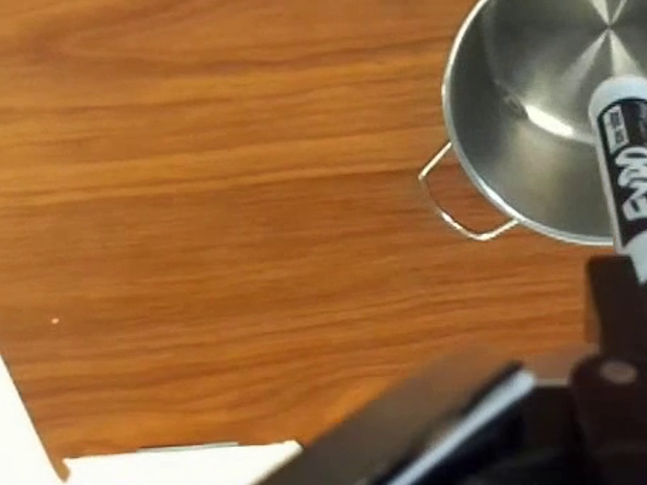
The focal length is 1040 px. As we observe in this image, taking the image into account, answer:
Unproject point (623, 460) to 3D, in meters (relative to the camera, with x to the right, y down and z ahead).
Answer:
(0.029, 0.021, 0.099)

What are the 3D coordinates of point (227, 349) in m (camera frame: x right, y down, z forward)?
(-0.040, 0.046, 0.469)

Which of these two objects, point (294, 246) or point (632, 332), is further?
point (294, 246)

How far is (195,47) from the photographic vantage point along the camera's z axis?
397mm

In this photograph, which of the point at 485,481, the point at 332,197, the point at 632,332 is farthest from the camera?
the point at 332,197

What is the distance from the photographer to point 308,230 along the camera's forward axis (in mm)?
427

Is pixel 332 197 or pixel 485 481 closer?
pixel 485 481

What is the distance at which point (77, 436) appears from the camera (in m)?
0.518

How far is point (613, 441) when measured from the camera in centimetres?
10.4

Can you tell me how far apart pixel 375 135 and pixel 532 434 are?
282 millimetres

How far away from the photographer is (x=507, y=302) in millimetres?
421

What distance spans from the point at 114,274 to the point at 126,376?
5.5 centimetres

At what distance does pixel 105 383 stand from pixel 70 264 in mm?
63

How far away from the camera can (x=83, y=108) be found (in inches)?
16.67

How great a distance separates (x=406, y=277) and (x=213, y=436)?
0.132 meters

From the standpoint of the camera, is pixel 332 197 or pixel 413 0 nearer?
pixel 413 0

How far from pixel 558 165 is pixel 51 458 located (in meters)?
0.297

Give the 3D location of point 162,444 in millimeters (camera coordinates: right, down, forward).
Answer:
(-72, 94, 509)

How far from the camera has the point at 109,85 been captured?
0.415 metres

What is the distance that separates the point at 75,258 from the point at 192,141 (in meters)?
0.082

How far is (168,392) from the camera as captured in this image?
490 millimetres

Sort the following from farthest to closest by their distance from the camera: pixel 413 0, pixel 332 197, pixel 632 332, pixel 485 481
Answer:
pixel 332 197 → pixel 413 0 → pixel 632 332 → pixel 485 481

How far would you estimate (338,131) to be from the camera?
400mm
